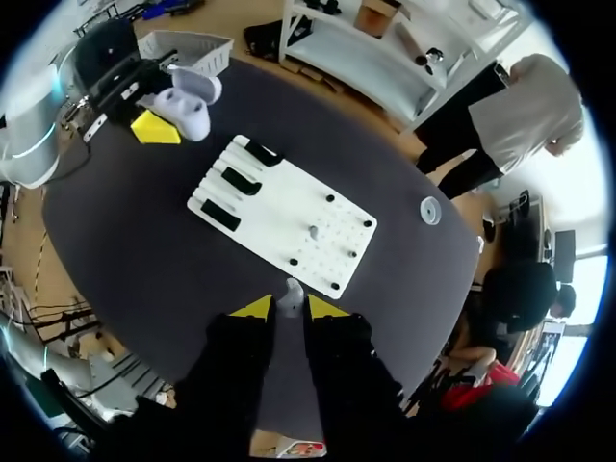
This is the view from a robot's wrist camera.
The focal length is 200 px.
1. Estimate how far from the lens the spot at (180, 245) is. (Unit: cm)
Roughly 29.5 centimetres
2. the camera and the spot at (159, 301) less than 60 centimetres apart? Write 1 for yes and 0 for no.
1
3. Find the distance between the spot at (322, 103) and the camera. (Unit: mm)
Roughly 375 millimetres
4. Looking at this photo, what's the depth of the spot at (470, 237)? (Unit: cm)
Roughly 40.5 centimetres
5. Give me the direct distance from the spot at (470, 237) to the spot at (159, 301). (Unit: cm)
Roughly 73.1 centimetres
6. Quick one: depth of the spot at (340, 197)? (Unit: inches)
Roughly 13.6 inches
